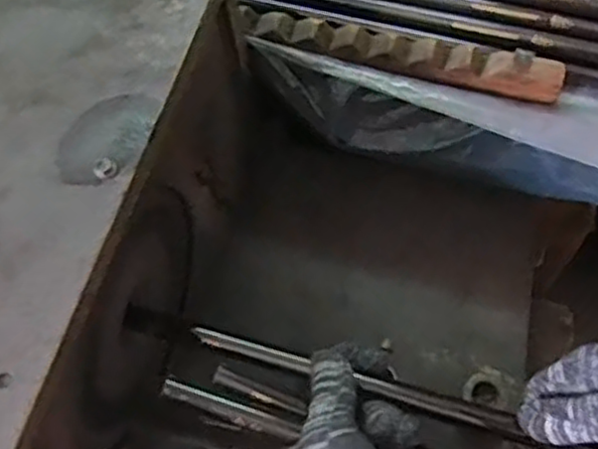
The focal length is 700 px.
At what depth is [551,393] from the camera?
41.7 centimetres

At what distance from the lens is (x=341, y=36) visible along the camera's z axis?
1.703ft

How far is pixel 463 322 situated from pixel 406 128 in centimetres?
16.9

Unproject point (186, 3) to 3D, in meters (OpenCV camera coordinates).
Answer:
(-0.070, -0.139, 0.443)

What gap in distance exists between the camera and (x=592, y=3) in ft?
1.66

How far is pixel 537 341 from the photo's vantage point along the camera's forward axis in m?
1.07

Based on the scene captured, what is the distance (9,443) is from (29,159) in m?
0.14

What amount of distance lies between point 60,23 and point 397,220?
31.3 centimetres

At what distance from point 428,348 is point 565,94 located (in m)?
0.23

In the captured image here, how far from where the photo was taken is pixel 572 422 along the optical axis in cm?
39.3

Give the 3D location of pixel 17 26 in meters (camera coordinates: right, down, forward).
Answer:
(-0.167, -0.119, 0.435)

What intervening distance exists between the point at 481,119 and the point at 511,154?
4.3 cm

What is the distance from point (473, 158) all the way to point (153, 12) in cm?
26.0

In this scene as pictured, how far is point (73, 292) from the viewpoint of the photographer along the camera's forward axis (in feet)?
1.19

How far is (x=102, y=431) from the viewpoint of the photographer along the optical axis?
1.445ft

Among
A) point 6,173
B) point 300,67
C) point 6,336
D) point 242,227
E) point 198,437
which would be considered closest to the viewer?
point 6,336

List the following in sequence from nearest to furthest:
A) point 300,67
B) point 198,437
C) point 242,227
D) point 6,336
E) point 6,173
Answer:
point 6,336, point 6,173, point 198,437, point 300,67, point 242,227

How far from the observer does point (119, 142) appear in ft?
1.30

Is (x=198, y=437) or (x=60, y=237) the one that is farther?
(x=198, y=437)

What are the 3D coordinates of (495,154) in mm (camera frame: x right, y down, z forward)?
(153, -54, 532)

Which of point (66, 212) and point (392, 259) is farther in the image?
point (392, 259)

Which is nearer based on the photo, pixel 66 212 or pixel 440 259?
pixel 66 212

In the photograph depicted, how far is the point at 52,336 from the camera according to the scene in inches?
13.93
